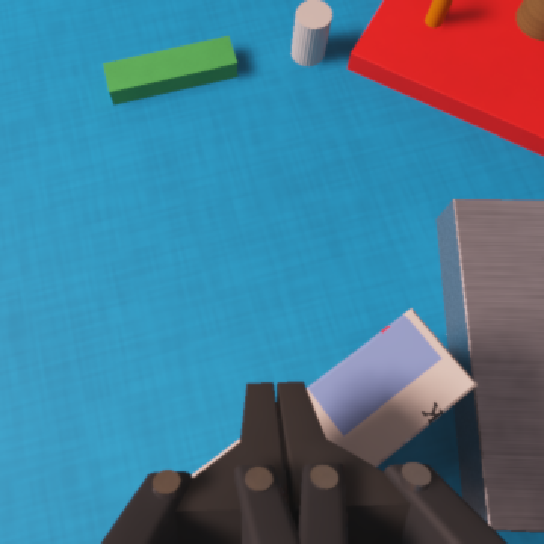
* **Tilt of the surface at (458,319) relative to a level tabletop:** 89°
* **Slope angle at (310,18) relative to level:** 2°
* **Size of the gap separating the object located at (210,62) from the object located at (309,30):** 1.2 inches
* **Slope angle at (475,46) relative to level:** 0°
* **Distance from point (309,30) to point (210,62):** 2.0 inches
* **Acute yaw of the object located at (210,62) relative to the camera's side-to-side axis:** 15°
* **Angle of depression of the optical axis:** 72°
